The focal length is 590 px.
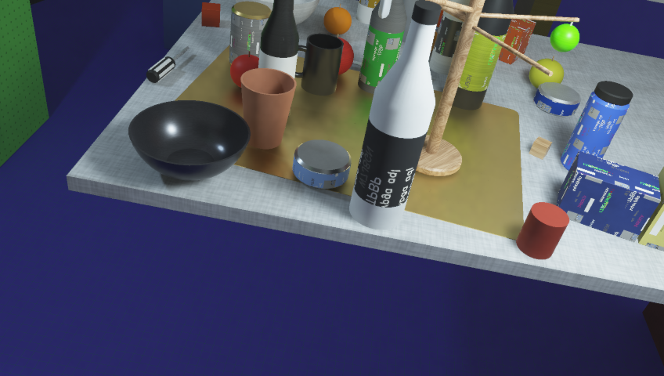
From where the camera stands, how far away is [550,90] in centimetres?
115.8

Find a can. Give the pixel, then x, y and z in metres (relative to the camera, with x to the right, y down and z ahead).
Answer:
(321, 164), at (-0.015, -0.034, 0.842)

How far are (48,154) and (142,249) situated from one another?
0.642m

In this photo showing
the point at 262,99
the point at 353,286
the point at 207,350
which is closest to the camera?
the point at 262,99

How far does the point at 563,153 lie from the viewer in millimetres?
1004

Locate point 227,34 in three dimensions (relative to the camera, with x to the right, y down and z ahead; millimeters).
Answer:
(-217, -318, 1219)

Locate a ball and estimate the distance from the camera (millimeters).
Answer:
(564, 37), 836 millimeters

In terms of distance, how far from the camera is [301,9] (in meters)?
1.218

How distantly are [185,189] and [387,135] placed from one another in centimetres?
29.2

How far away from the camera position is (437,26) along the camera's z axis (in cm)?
137.6

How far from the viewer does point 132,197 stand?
806 millimetres

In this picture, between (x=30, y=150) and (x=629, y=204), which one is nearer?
(x=629, y=204)

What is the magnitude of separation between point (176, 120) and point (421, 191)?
1.258 feet

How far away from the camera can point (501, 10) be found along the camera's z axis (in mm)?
1001

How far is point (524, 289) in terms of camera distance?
80.47 inches

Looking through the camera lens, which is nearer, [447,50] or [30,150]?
[447,50]

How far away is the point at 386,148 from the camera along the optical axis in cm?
72.3

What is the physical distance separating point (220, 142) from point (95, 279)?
1126 mm

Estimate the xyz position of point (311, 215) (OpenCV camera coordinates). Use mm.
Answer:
(-28, 37, 806)
